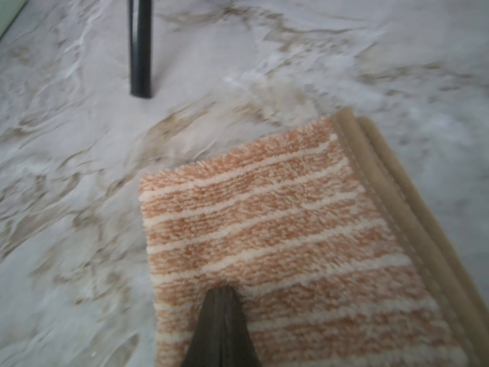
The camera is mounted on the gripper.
Measured against the claw, the tan striped cloth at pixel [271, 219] lies right.
The gripper's remaining advance to be level with the tan striped cloth is 2.3 centimeters.
